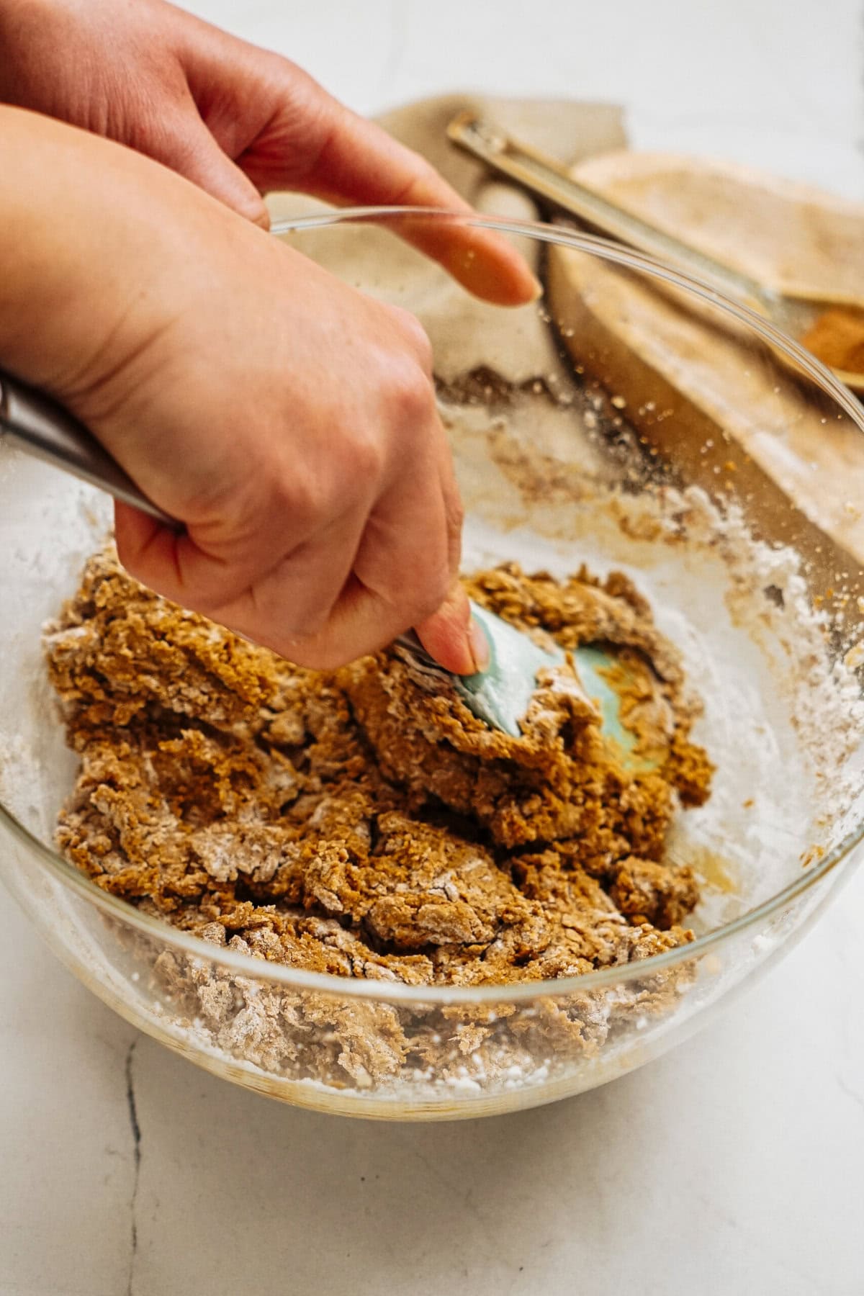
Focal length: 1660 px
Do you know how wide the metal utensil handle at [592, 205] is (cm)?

It measures about 1.2 centimetres.

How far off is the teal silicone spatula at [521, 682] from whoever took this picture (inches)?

17.6 inches.

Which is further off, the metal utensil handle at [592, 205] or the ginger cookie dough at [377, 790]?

I'd go with the metal utensil handle.

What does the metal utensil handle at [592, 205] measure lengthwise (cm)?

Best guess, 13.0 centimetres.

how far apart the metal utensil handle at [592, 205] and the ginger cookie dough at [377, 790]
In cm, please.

Just about 25.7 centimetres.

